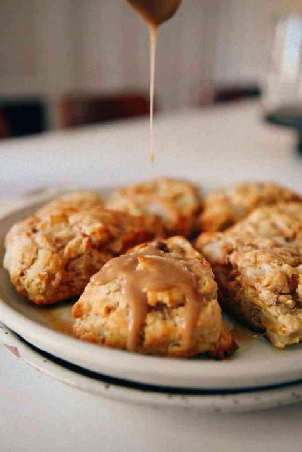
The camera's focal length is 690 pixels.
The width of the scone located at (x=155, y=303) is 7.0 cm.
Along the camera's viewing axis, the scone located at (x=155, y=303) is 33.9 cm out.
